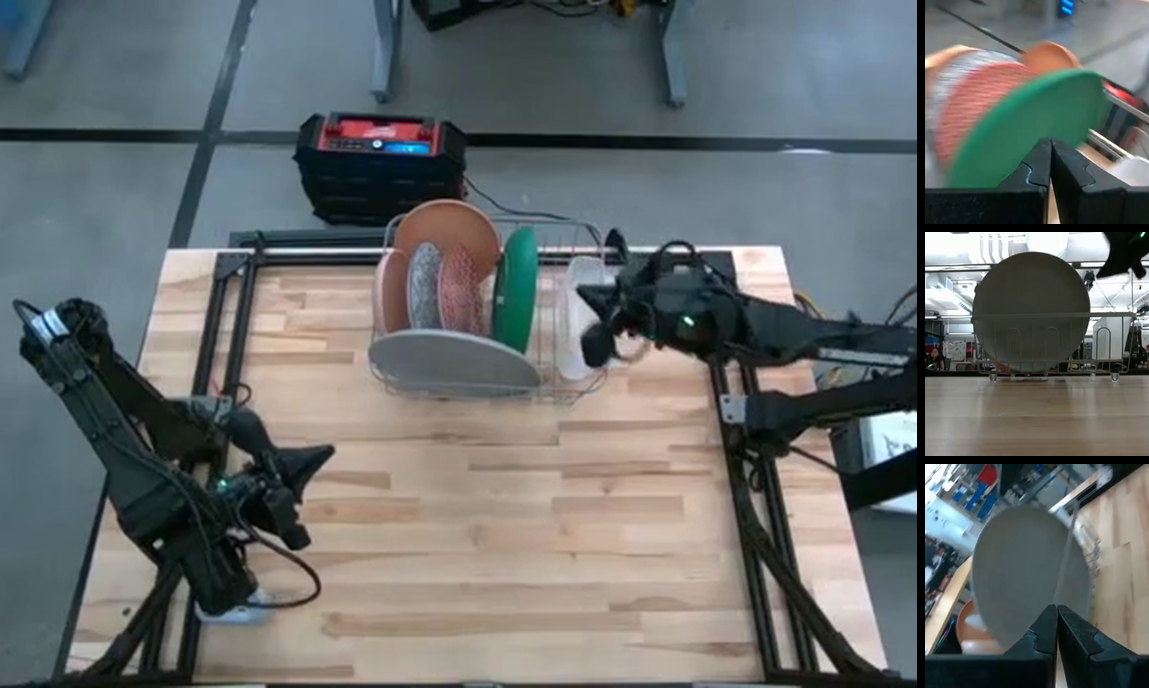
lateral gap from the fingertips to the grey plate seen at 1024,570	left 36 mm
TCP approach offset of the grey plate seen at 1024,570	229 mm
